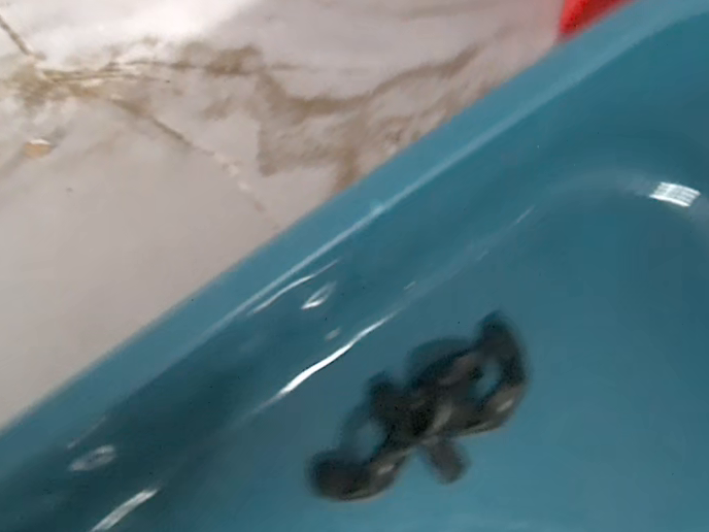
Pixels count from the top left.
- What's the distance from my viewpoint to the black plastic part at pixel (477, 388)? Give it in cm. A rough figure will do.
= 15
